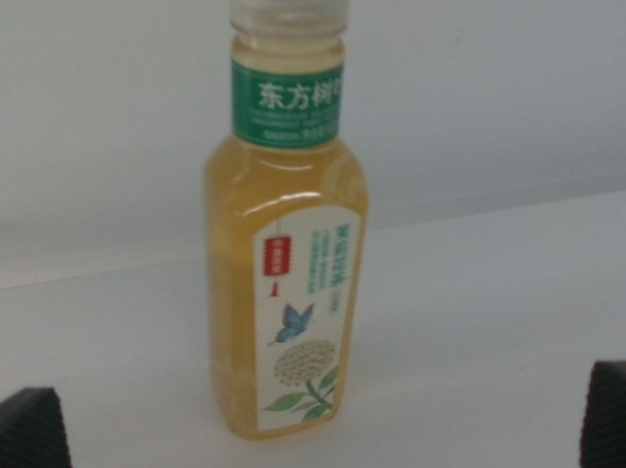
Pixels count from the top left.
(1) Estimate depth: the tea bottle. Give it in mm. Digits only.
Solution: 249
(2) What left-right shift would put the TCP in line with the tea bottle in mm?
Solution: left by 9
